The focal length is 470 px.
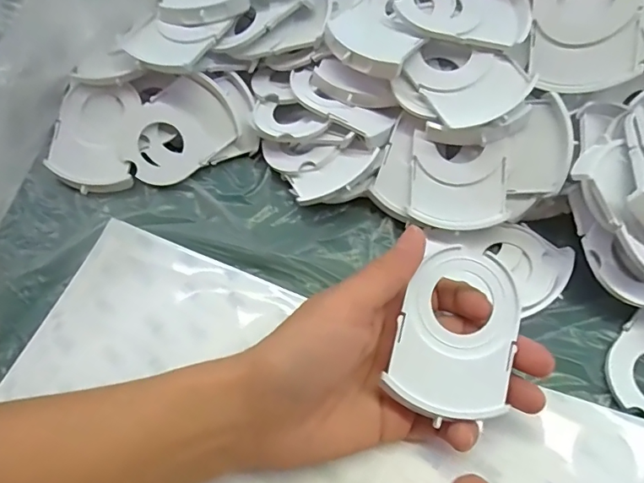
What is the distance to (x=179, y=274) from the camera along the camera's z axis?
0.924 ft

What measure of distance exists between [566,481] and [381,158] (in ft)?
0.641

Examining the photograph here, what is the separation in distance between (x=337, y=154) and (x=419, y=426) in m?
0.167

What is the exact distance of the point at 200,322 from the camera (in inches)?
10.55

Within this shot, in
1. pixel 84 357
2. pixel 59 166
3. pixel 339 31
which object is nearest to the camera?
pixel 84 357

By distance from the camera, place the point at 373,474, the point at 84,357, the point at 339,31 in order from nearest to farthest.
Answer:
the point at 373,474 < the point at 84,357 < the point at 339,31

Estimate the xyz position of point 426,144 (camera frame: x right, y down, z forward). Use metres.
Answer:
(0.062, -0.058, 0.285)

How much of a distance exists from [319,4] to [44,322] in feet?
0.863

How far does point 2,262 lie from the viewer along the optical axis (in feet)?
0.971

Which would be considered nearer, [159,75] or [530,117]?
[530,117]

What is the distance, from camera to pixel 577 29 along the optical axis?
0.272m

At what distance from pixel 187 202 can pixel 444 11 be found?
201mm

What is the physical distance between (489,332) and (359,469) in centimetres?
9.2

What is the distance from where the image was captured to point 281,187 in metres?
0.316

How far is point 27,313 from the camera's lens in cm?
28.1

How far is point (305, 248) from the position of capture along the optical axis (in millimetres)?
285

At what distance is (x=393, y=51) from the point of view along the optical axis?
0.888 ft

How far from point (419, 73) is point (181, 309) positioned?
0.194 meters

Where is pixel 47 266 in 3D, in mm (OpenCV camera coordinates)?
(-170, 15, 291)

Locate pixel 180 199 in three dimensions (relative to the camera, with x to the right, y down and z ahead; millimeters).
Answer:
(-96, -28, 318)

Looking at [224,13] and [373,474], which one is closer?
[373,474]

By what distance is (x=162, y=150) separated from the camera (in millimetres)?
321

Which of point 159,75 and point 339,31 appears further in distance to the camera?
point 159,75
